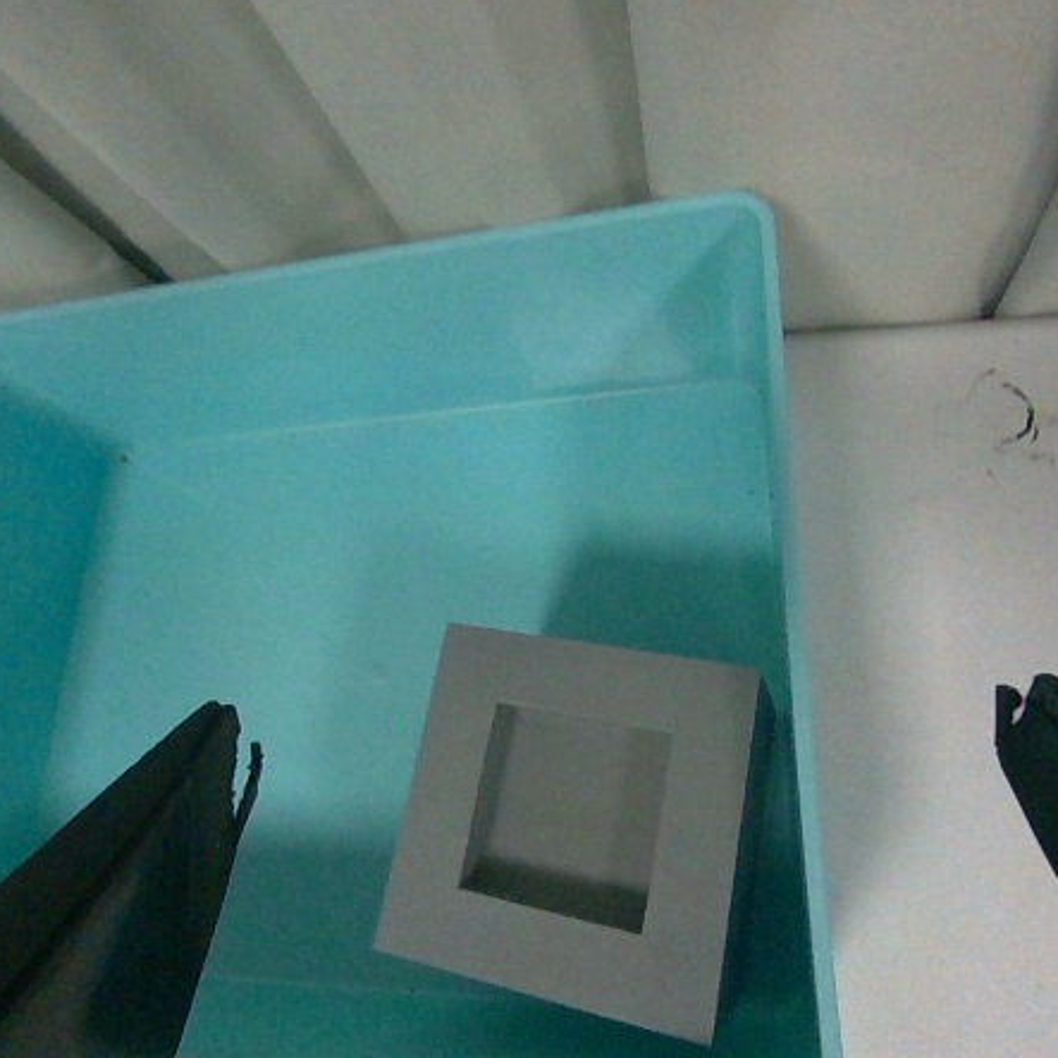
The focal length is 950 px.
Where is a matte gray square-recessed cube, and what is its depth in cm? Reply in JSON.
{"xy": [567, 853], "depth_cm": 25.4}
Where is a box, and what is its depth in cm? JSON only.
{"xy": [237, 490], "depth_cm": 42.0}
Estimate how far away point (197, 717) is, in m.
0.094
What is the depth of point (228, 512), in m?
0.418
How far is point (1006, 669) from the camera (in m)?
0.306
